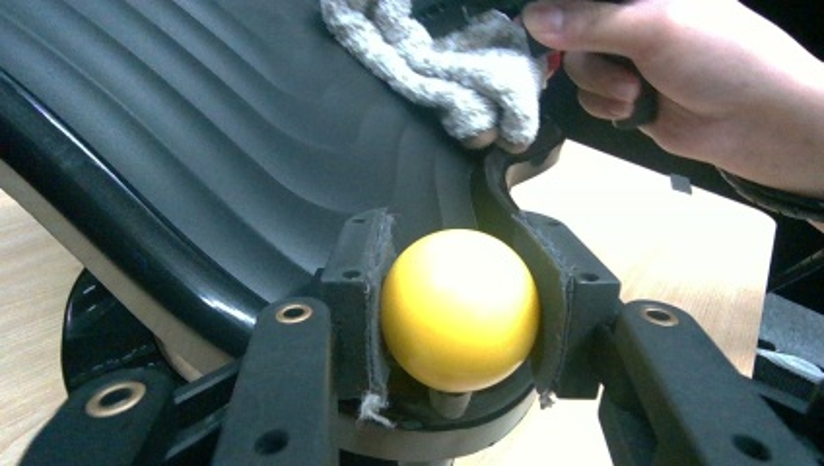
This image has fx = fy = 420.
So how far away from us is the yellow ball in this picture?
A) 0.020 m
B) 0.040 m
C) 0.080 m
D) 0.010 m
C
check: width of the yellow ball < 0.02 m?
A) No
B) Yes
A
